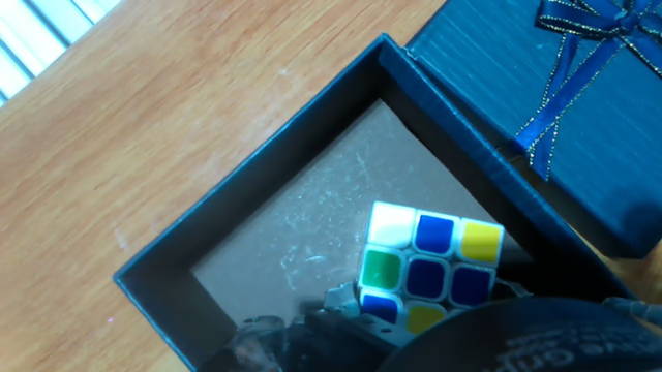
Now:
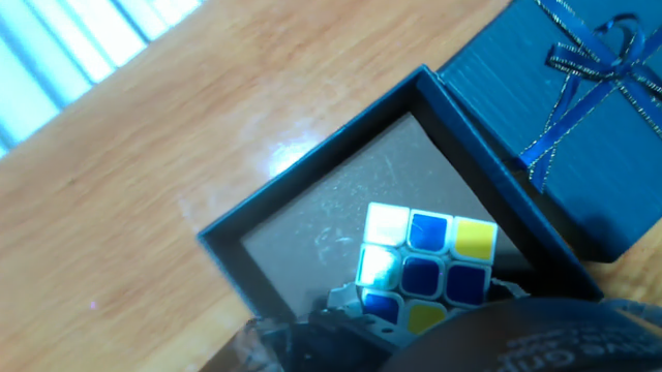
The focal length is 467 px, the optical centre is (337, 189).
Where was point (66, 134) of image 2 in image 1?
out of view
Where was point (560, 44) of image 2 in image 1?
[550, 0]
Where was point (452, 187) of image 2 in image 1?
[439, 183]
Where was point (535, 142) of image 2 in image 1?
[532, 119]
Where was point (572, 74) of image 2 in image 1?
[569, 34]
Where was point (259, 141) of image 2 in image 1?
[205, 149]
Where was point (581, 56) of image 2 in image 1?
[578, 10]
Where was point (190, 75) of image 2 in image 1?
[118, 80]
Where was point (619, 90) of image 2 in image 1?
[627, 47]
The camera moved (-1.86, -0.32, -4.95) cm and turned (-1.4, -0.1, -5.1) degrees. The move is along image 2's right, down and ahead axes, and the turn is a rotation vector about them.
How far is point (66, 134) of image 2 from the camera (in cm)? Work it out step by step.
In image 1: out of view, so can't triangulate
Depth: about 30.9 cm
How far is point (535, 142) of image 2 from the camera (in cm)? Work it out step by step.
In image 1: (532, 119)
Lens distortion: small
Corrected for the turn = (532, 119) rotated by (1.4, 0.1, 5.1) degrees = (540, 125)
Disparity in y = 125 - 142 = -17 px
Pixels from centre = 125 - 189 = -64 px
Depth = (focal length * move down - pixels from centre * move ahead) / disparity = (467 * (-0.32) - (-64) * (-4.95)) / (-17) = (-149.44 - 316.8) / (-17) = -466.24 / (-17) = 27.4 cm
